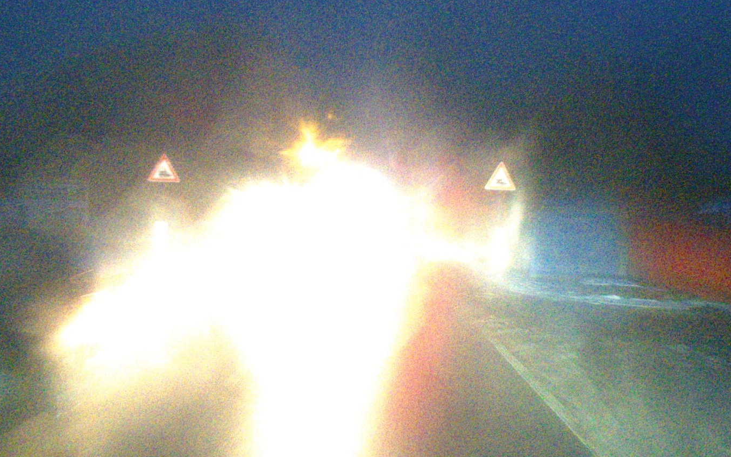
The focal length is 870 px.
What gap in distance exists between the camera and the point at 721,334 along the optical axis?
48.4ft

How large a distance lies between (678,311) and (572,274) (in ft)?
20.1

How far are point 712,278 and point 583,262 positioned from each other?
5297 mm

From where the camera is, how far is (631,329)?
555 inches

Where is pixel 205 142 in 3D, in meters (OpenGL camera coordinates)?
(-4.49, 2.30, -24.63)

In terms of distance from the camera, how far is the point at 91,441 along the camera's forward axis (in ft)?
20.9

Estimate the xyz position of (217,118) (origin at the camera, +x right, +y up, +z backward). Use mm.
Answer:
(-4147, 2951, -24591)

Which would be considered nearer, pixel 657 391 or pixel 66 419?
pixel 66 419

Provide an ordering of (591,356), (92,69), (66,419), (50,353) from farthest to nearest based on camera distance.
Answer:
1. (92,69)
2. (591,356)
3. (66,419)
4. (50,353)

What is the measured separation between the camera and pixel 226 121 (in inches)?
967

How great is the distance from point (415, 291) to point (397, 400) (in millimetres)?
16841

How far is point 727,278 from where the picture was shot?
18.3 m

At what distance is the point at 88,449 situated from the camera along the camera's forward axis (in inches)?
239

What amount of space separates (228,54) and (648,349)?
1606 centimetres

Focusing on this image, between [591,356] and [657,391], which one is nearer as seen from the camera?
[657,391]

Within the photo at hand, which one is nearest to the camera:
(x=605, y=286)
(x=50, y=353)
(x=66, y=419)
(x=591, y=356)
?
(x=50, y=353)

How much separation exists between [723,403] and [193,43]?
63.3ft

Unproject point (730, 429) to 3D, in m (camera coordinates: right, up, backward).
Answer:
(2.86, -1.50, -6.69)

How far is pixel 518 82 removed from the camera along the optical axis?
24.1 metres

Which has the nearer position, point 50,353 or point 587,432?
point 50,353

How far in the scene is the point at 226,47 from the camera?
24334mm

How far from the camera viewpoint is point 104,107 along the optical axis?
946 inches

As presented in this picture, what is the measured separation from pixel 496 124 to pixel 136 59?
10.0 meters
